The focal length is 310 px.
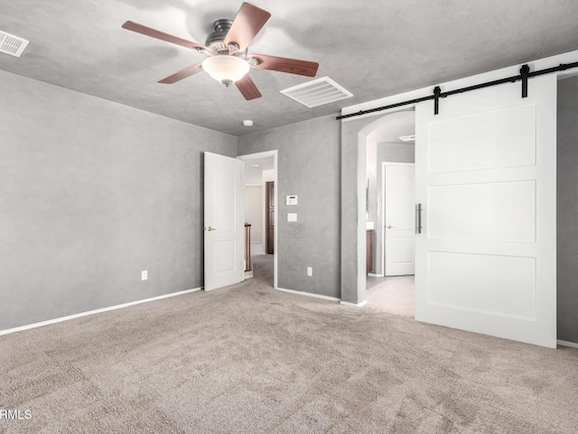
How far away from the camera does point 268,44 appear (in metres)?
2.46

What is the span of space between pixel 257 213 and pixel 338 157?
7545 mm

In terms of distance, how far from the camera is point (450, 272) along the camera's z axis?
3230mm

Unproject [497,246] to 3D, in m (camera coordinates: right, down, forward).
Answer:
(1.96, 0.28, 2.98)

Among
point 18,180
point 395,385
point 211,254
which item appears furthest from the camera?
point 211,254

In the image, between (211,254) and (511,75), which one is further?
(211,254)

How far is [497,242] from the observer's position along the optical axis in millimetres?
2981

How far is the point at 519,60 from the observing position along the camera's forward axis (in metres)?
2.79

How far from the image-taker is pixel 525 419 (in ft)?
5.85

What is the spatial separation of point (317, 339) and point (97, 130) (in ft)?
11.0

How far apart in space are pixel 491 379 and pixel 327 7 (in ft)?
9.04

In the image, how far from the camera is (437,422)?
174 centimetres

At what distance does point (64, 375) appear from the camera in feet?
7.22

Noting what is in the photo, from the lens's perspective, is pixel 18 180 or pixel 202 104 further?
pixel 202 104

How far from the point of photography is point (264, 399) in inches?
76.2

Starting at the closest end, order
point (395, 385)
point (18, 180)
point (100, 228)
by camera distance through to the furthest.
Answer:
1. point (395, 385)
2. point (18, 180)
3. point (100, 228)

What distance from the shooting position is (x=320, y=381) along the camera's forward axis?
215 cm

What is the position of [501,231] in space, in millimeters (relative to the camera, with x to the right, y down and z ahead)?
(1987, 134, 2970)

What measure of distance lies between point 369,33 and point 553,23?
1.29 m

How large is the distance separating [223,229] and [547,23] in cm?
429

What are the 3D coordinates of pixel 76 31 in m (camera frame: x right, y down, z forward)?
(-1.58, -1.38, 2.31)

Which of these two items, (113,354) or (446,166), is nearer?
(113,354)

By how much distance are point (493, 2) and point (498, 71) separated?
1.12m
